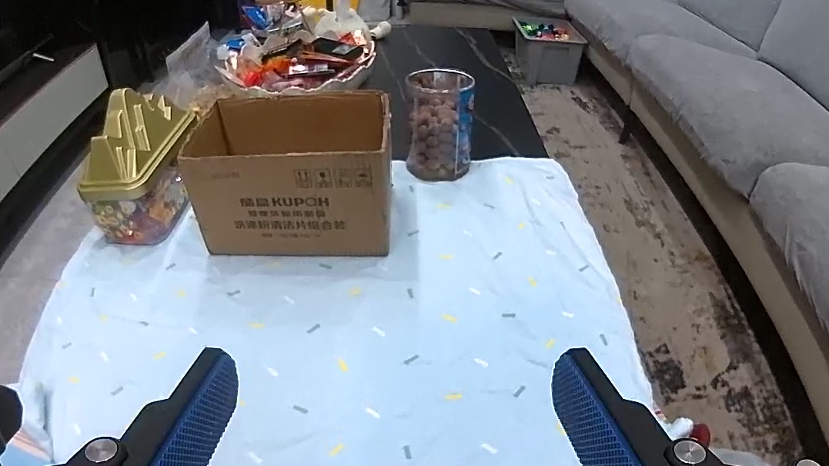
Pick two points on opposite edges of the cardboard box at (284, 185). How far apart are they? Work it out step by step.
Physical size ~ 20.7 cm
Edge pixels: (283, 95), (286, 256)
Apparent size = sqrt((286 - 283)**2 + (256 - 95)**2) = 161 px
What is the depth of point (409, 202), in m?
0.648
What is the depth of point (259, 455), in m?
0.377
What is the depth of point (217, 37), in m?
2.607
